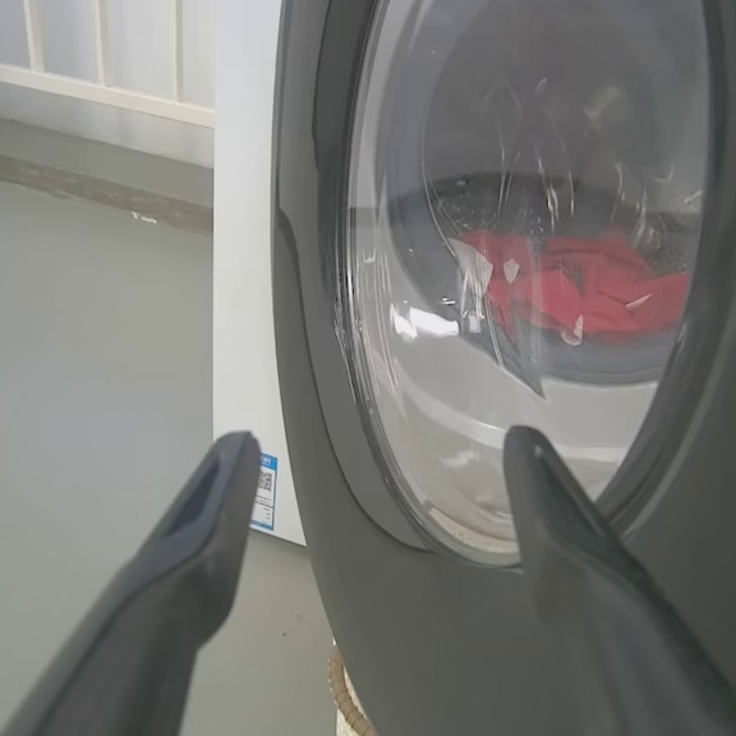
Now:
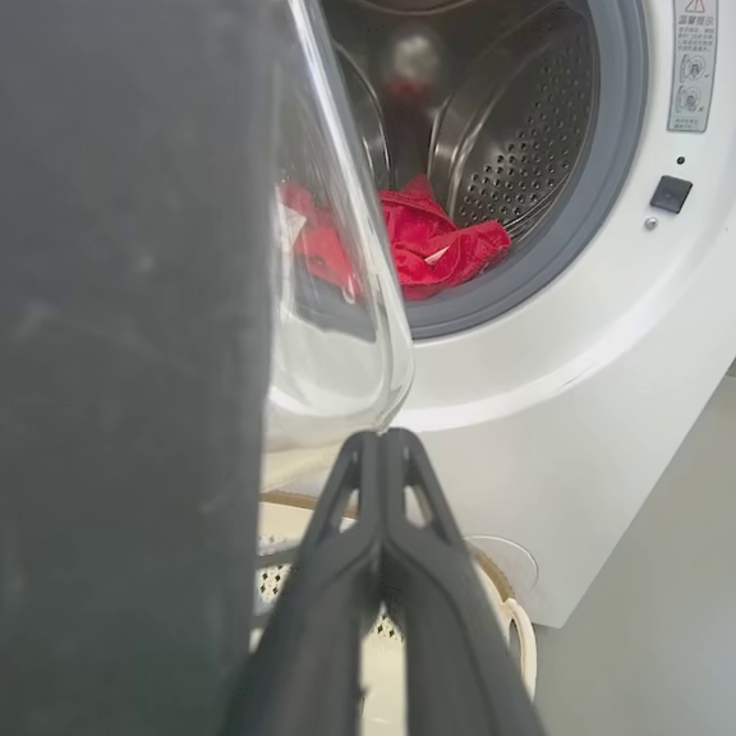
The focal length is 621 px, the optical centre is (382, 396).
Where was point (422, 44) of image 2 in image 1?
[612, 95]
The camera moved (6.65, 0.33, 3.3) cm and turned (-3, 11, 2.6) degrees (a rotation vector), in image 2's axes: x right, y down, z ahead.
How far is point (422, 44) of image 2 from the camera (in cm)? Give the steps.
Match in image 1: (612, 95)
Lens distortion: too large to triangulate
Depth ≈ 69.9 cm
